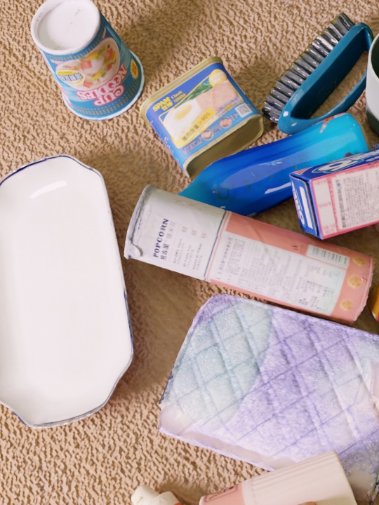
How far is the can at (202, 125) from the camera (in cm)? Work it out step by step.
Edge pixels: (174, 79), (230, 155)
Actual size across the line of sight: about 9.7 cm
Size in the image = sqrt((230 - 174)^2 + (155 - 79)^2) = 94 px
Focal length: about 640 px
Distance = focal length * actual size / size in the image = 640 * 9.7 / 94 = 66.0 cm
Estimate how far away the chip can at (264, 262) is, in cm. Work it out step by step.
Edge pixels: (131, 220), (368, 293)
Actual size across the line of sight: about 22.5 cm
Size in the image = sqrt((368 - 131)^2 + (293 - 220)^2) = 248 px
Distance = focal length * actual size / size in the image = 640 * 22.5 / 248 = 58.1 cm
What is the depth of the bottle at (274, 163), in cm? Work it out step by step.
Edge pixels: (179, 194), (360, 124)
Actual size across the line of sight: about 19.0 cm
Size in the image = sqrt((360 - 179)^2 + (194 - 124)^2) = 194 px
Distance = focal length * actual size / size in the image = 640 * 19.0 / 194 = 62.7 cm
